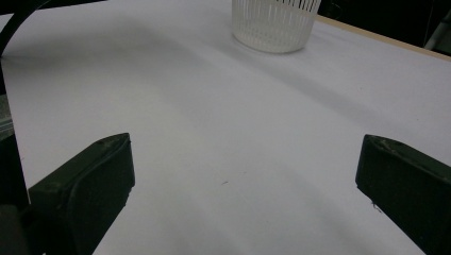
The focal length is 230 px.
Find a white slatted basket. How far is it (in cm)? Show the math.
Position in the image: (272, 22)
Edges: (233, 26), (312, 26)
Apparent span = 312 − 233 = 79 px
Physical span ≈ 11.7 cm
Depth = focal length × physical span / apparent span = 230 × 11.7 / 79 = 34.1 cm
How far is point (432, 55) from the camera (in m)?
0.348
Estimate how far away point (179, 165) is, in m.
0.191
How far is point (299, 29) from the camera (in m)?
0.323
